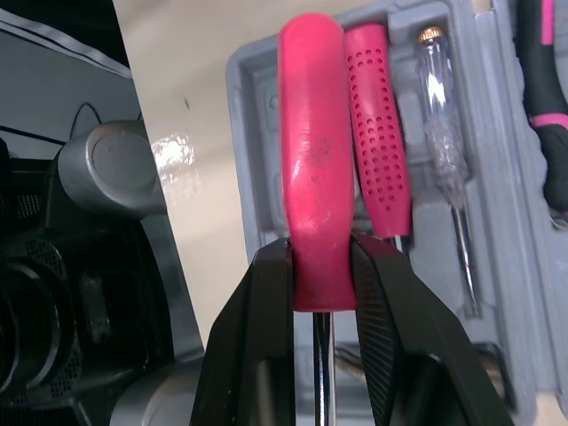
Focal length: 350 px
1. Along the viewing direction, how far away is the pink-handled screwdriver at pixel [312, 160] (inches)?
3.5
2. Point [428, 312] — depth (inches)?
2.5
3. Using depth, how far is the pink-handled screwdriver at pixel [312, 160] from point [32, 372] (inches)?
10.4
4. Does point [32, 372] lie beyond 20 inches of the camera?
No.
